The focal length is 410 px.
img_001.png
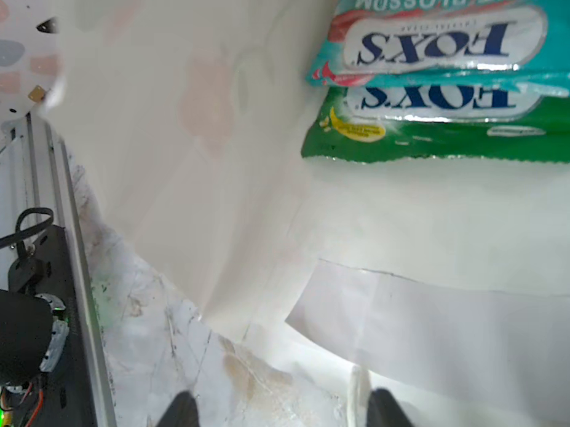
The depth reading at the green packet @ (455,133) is 0.203 m.
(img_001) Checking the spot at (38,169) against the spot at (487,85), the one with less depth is the spot at (487,85).
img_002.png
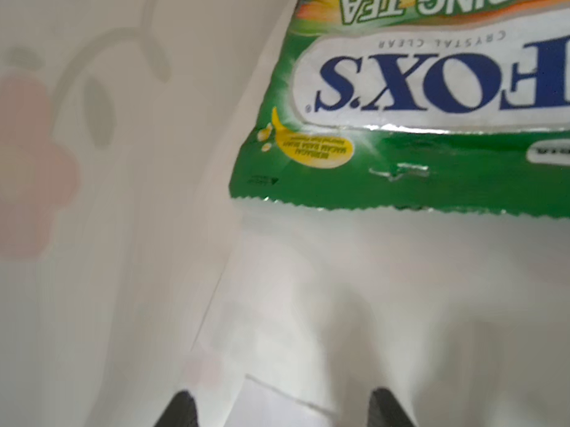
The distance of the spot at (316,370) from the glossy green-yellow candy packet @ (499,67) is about 0.104 m.
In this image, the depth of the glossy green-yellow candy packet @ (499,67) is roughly 0.113 m.
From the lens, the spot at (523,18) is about 0.112 m away.
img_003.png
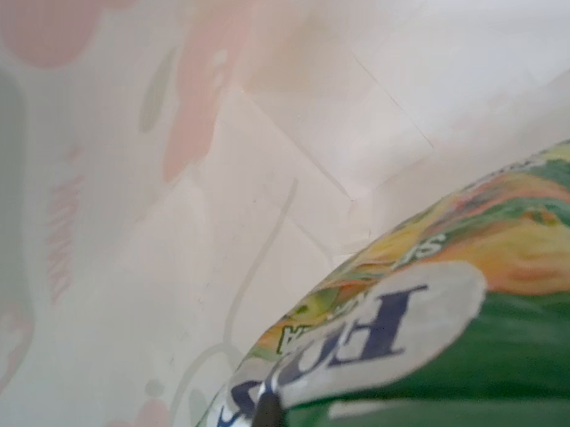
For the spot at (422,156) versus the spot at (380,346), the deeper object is the spot at (422,156).
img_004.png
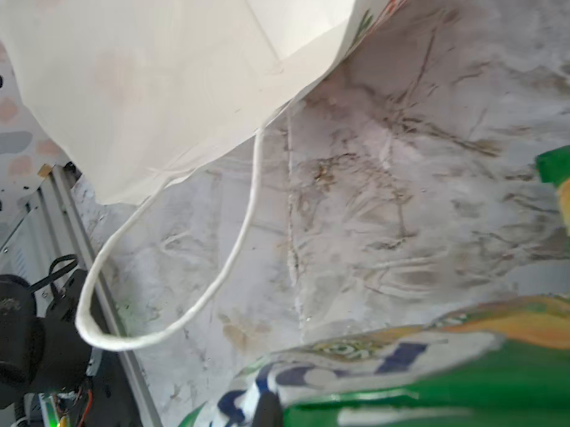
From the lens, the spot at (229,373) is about 0.347 m away.
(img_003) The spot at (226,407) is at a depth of 0.107 m.
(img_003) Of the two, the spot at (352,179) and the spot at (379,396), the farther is the spot at (352,179).
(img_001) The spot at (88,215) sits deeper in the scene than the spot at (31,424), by 0.073 m.
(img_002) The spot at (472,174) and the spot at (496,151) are 0.009 m apart.
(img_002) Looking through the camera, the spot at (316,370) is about 0.141 m away.
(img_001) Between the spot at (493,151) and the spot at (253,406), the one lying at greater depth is the spot at (253,406).
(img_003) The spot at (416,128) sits 0.257 m from the camera.
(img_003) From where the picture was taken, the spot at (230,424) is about 0.102 m away.
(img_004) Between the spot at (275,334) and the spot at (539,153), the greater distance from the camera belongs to the spot at (275,334).
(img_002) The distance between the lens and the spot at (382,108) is 0.127 m.
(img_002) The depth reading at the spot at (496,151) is 0.112 m.
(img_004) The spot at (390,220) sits 0.312 m from the camera.
